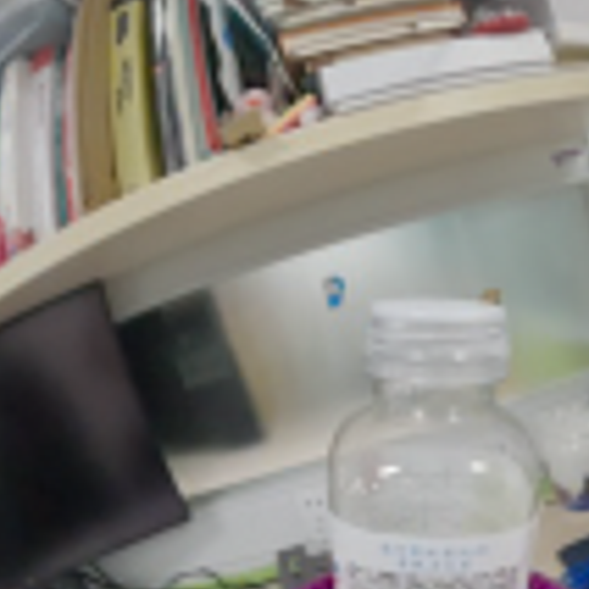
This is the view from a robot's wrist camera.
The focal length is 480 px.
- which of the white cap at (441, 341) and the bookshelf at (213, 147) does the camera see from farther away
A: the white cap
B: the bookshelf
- B: the bookshelf
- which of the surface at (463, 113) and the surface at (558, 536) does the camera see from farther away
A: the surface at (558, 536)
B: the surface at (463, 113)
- A: the surface at (558, 536)
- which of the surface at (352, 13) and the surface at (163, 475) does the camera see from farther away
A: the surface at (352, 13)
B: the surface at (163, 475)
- B: the surface at (163, 475)
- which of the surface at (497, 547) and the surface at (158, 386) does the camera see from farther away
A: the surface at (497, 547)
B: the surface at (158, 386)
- B: the surface at (158, 386)
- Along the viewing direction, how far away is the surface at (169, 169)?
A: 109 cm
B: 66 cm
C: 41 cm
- C: 41 cm
